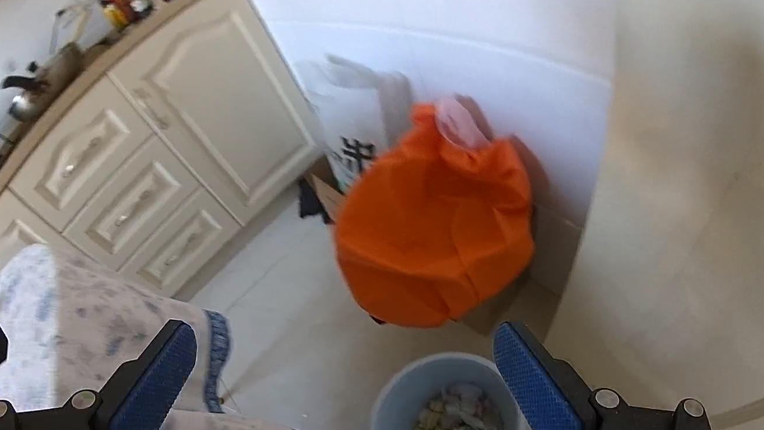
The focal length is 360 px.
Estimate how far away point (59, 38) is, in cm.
88.3
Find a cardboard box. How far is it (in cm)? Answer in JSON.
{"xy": [484, 318], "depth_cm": 78.9}
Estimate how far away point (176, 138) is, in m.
0.880
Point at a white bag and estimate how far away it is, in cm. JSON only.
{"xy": [361, 107], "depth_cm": 63.3}
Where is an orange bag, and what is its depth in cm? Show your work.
Location: (432, 233)
Opposite edges: (366, 171), (509, 282)
Size in pixels = sqrt((509 - 366)^2 + (282 - 171)^2) = 181 px
Real size: about 28.6 cm
Depth = focal length * real size / size in pixels = 360 * 28.6 / 181 = 56.9 cm
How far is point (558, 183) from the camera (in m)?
0.496
